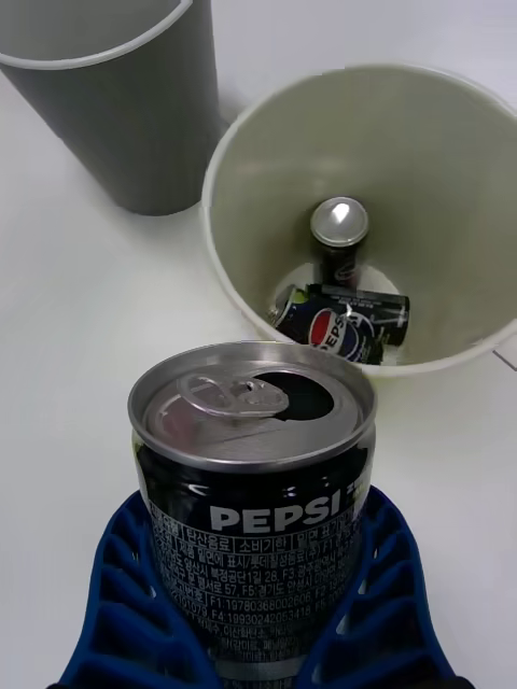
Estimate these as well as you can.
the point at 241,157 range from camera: 11.3 in
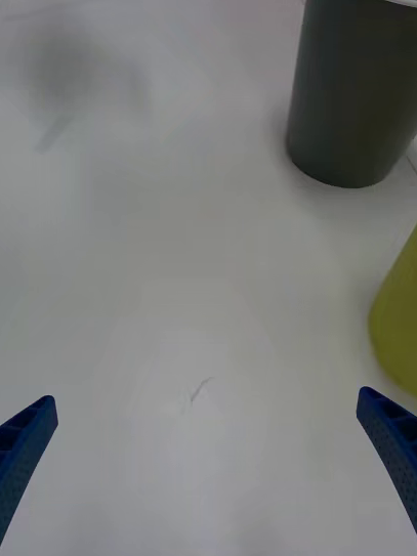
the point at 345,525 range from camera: 12.6 in
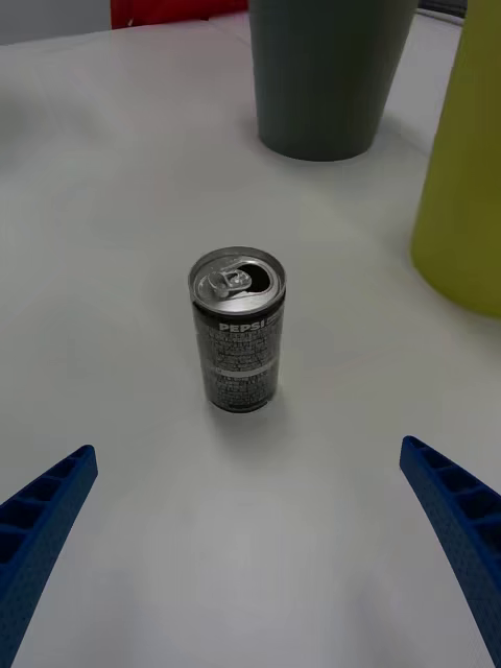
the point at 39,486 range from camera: 4.7 in
